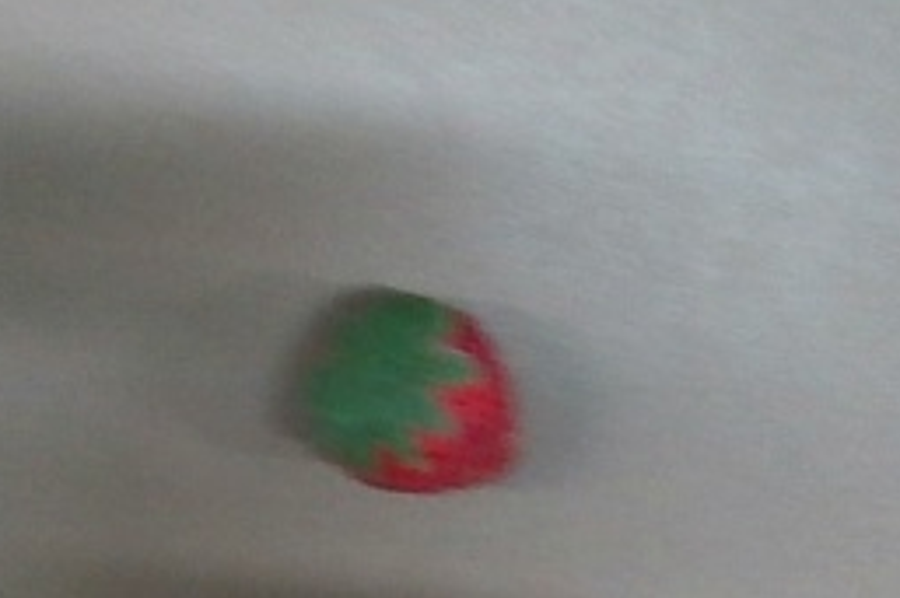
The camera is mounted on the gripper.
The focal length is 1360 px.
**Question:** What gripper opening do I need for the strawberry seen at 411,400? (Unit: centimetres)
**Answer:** About 3.2 centimetres.

